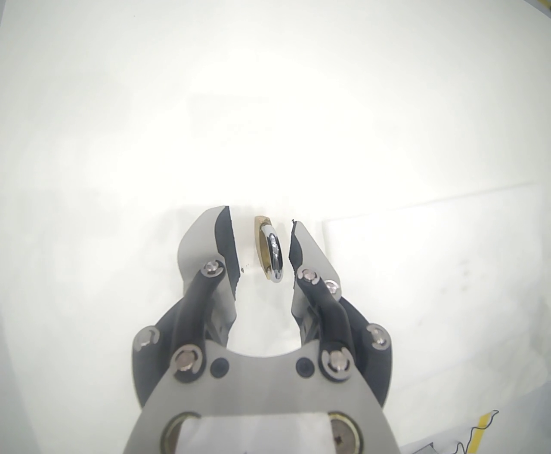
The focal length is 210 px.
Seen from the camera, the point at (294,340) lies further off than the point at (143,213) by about 2.9 centimeters.
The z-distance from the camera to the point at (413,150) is 19.4 centimeters.
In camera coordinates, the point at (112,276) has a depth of 15.9 centimeters.
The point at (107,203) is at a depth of 15.5 centimeters.
